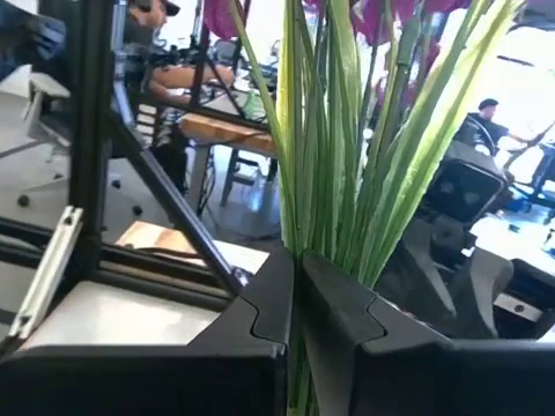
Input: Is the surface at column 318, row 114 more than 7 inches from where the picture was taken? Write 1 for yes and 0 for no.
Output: 0
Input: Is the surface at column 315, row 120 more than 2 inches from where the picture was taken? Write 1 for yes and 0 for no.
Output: 1
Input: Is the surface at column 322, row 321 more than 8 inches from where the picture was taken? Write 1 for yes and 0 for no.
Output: 0
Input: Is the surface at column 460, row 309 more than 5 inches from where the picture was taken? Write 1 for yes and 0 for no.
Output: 1
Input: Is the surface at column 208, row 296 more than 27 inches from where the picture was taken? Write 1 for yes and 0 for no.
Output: 0
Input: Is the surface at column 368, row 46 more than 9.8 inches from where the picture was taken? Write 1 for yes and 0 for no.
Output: 0
